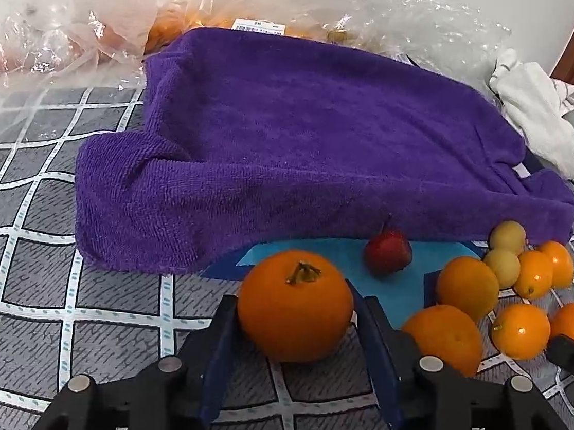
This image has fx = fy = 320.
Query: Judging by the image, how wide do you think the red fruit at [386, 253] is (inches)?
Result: Just about 0.9 in.
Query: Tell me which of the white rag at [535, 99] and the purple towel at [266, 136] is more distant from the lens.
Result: The white rag is further away.
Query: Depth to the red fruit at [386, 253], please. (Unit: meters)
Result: Somewhere near 0.146 m.
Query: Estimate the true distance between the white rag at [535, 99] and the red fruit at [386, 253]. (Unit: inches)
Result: Straight line: 14.7 in.
